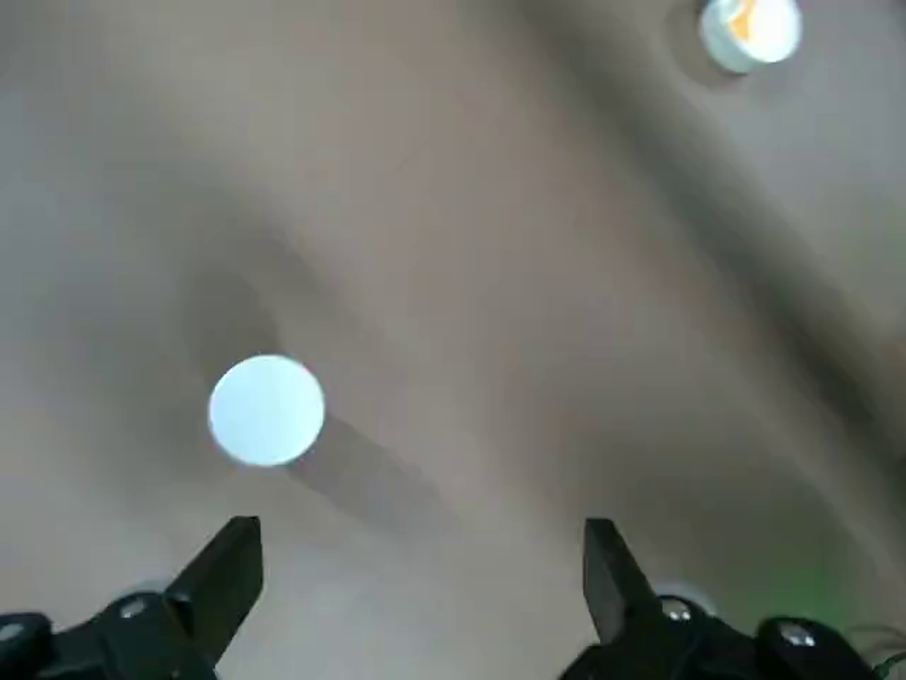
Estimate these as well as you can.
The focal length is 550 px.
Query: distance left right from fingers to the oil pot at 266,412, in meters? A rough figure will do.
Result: 0.09 m to the left
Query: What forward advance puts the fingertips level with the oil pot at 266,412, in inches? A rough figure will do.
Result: 5 in
